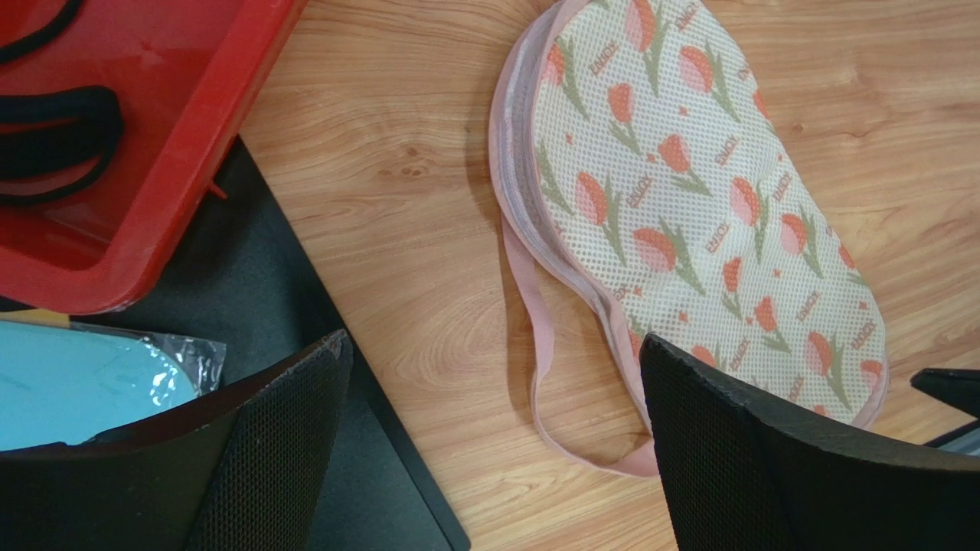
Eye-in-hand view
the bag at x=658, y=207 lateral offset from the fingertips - Right by 9.3 cm
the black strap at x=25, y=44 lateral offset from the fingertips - Left by 20.1 cm
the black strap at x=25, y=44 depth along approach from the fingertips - 12.9 cm
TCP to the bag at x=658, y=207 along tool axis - 13.5 cm
